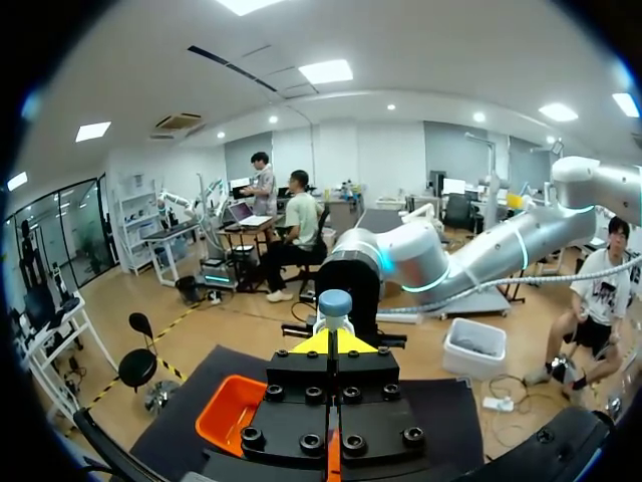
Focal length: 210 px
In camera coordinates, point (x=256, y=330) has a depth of one hundred sixty-eight centimetres.
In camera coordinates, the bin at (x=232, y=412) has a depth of thirty-one centimetres.
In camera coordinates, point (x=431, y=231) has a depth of thirty-two centimetres.
